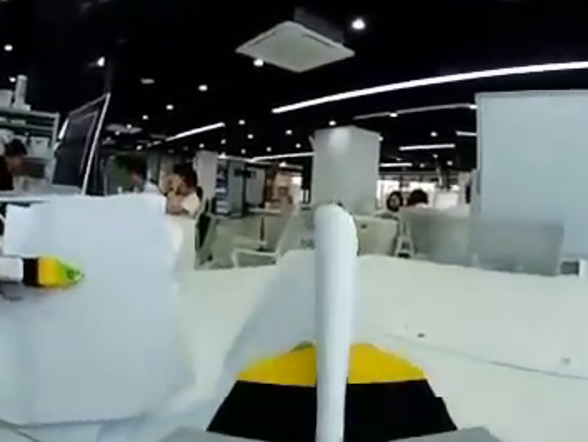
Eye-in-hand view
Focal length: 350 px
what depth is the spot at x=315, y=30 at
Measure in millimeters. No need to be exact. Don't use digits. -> two thousand nine hundred ninety-five millimetres
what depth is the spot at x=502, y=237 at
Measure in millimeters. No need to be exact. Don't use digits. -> nine hundred forty-three millimetres
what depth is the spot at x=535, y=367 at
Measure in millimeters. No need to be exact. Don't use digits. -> two hundred ninety-seven millimetres
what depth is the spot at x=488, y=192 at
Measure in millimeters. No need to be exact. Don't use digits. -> one thousand one hundred four millimetres
